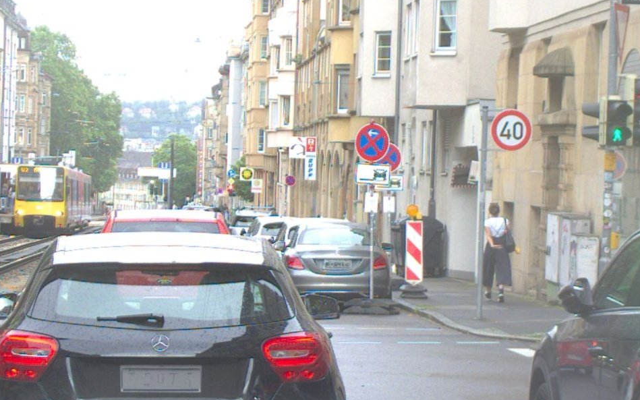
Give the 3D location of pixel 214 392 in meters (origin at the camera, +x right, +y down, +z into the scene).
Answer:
(-0.47, 0.85, 10.25)

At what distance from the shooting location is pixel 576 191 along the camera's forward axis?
128ft

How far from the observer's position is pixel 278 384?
406 inches

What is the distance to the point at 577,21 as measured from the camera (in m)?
39.9

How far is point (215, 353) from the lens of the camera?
1028 centimetres

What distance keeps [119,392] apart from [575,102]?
29.6m

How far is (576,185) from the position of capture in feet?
128

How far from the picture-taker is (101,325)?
33.9ft

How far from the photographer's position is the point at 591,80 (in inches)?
1479

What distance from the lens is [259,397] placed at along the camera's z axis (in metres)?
10.3

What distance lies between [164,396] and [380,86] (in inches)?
2291

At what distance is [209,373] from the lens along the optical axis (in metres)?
10.3

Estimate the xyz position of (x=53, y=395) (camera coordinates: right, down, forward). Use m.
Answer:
(-1.19, 0.87, 10.25)

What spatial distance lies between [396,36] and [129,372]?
58.0 meters

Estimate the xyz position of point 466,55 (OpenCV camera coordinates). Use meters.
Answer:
(3.29, -3.22, 52.32)
